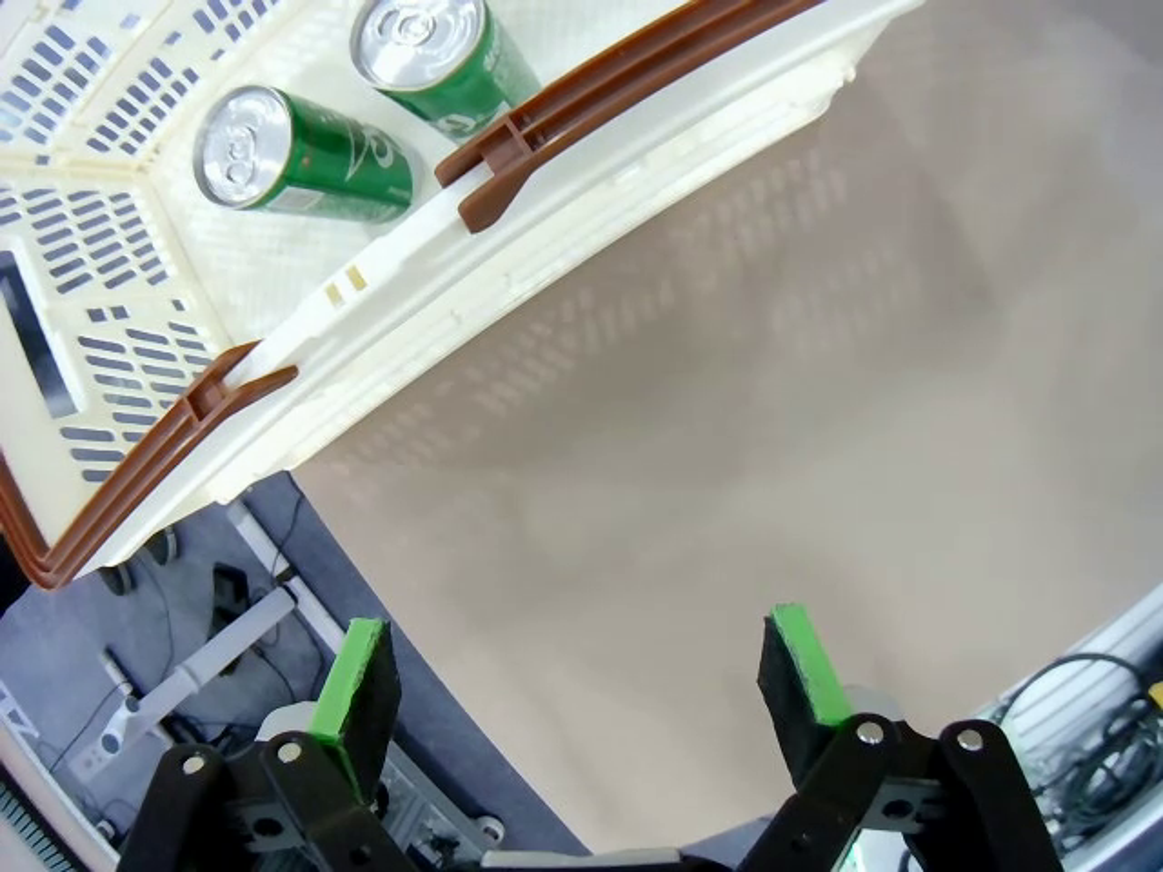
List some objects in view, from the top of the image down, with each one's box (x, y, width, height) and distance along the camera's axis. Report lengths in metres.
green soda can: [351, 0, 189, 142], 0.194 m
white plastic basket: [0, 0, 919, 570], 0.317 m
green soda can: [193, 85, 221, 137], 0.215 m

